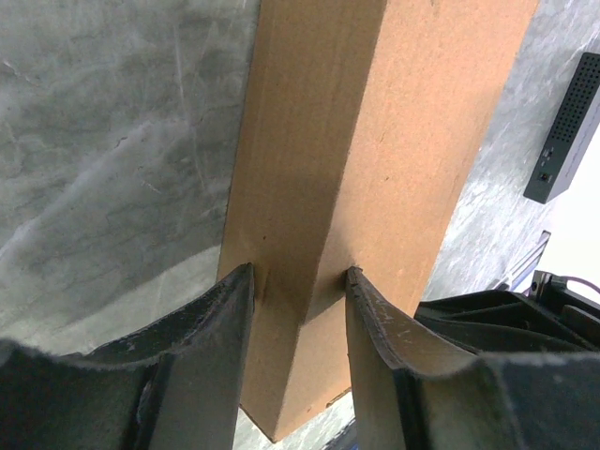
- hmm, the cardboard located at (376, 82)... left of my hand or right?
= right
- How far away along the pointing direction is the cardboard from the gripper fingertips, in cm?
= 2.0
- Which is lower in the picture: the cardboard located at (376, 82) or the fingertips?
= the fingertips
